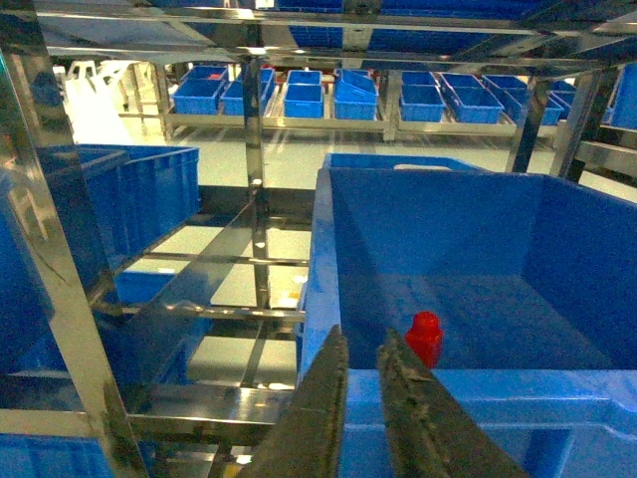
[request] Check if point column 5, row 96 is closer to camera than the small bright red block at column 426, row 339. Return a boolean.
[reply] True
[request] How far away from the viewer does point column 172, row 207 sit?
[reply] 34.0 in
[request] From the camera, how far is point column 141, row 233?
[reply] 28.5 in
